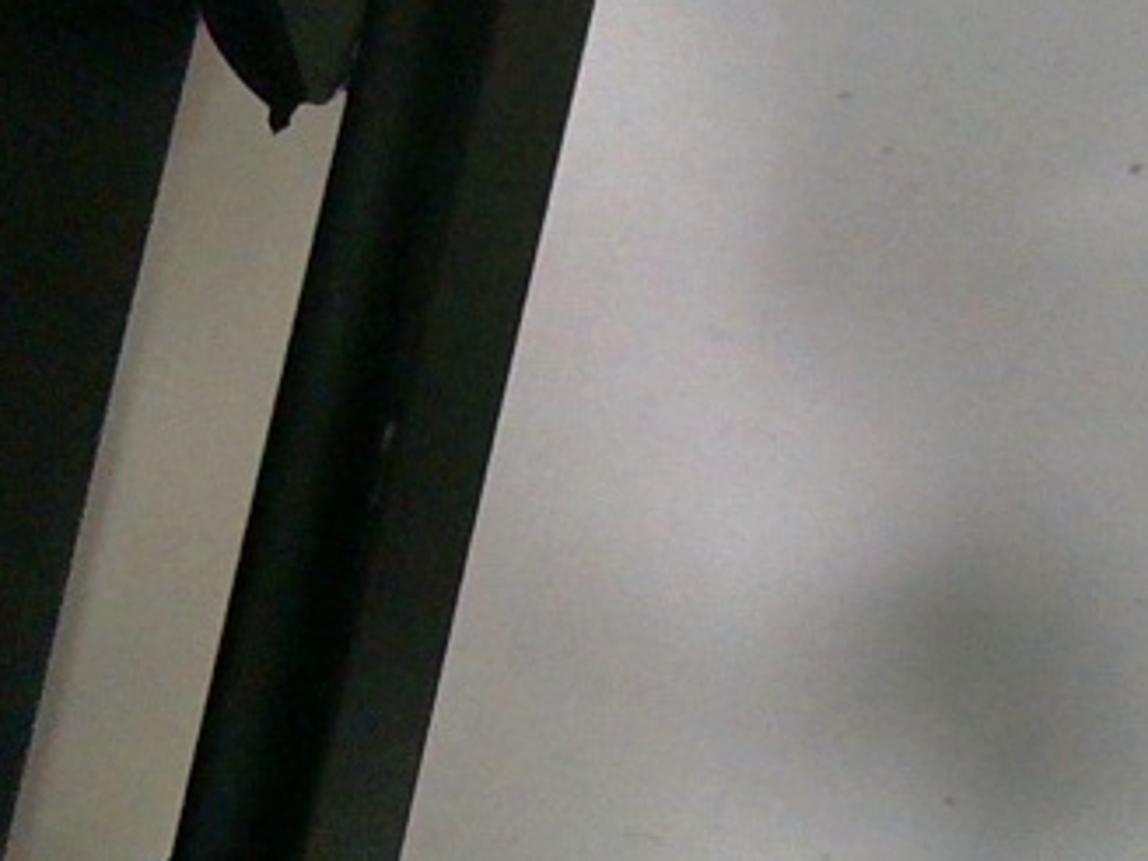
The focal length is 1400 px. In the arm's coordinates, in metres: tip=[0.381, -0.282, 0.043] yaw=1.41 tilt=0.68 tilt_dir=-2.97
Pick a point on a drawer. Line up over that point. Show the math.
Drawer: pixel (943, 698)
Going straight down, the gripper lands at: (973, 730)
Offset right in the picture ≈ -0.005 m
Offset up in the picture ≈ 0.005 m
Picture right, in the arm's axes = (cos(yaw), sin(yaw)) = (cos(1.41), sin(1.41)) = (0.160, 0.987)
Picture up, in the arm's axes = (-sin(yaw), cos(yaw)) = (-0.987, 0.160)
Move = offset right × picture right + offset up × picture up = -0.005 × (0.160, 0.987) + 0.005 × (-0.987, 0.160) = (-0.006, -0.004) m
Goal = tip + move = (0.381, -0.282) + (-0.006, -0.004) = (0.375, -0.286) m
Distance to move = √((-0.006)² + (-0.004)²) = 0.007 m
Already lined up (within 0.02 m)? 0.007 < 0.02, so yes
